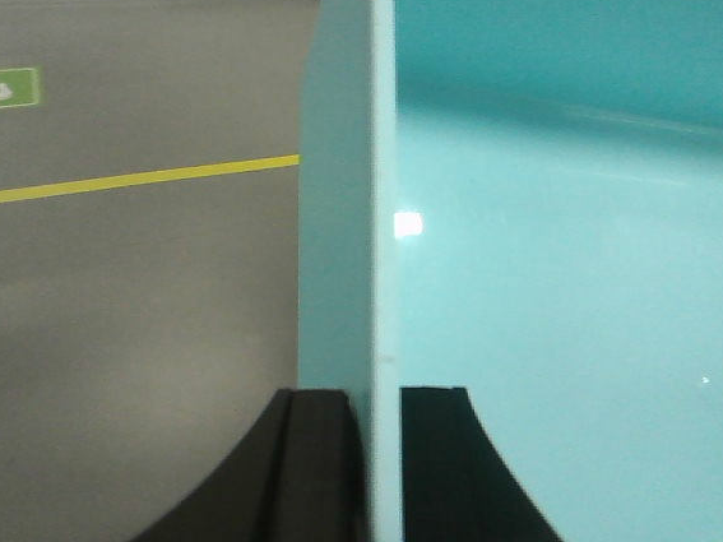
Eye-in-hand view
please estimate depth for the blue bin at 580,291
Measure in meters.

It's roughly 0.233 meters from the lens.

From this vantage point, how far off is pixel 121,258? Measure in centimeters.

Close to 156.6 centimeters.

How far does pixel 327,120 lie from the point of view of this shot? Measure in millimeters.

It's about 193 millimeters away.

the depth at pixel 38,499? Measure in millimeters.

Roughly 1229 millimeters.

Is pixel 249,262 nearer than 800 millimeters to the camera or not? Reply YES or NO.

NO

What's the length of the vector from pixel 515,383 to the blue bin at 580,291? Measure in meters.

The distance is about 0.044 meters.

